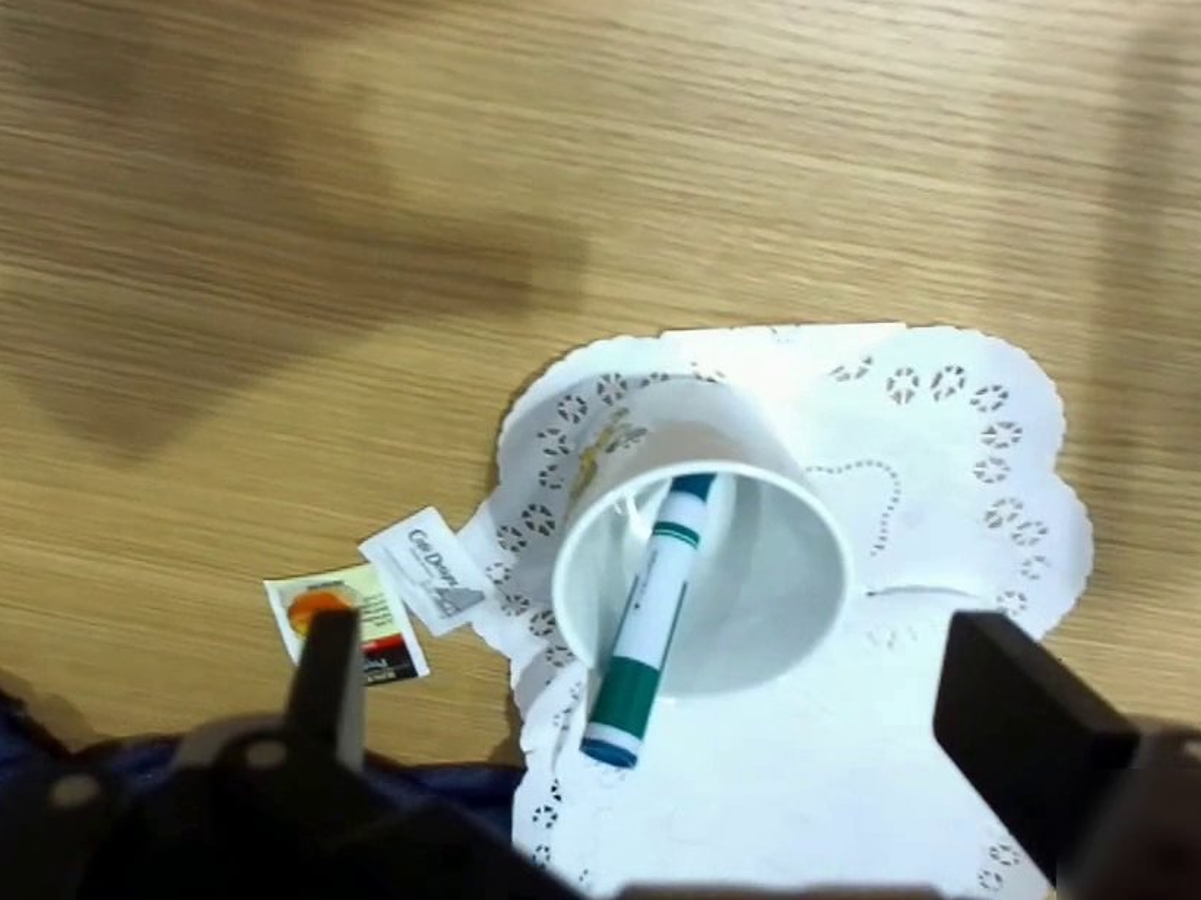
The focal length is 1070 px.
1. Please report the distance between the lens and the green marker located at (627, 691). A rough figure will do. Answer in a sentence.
The camera is 14 in from the green marker located at (627, 691).
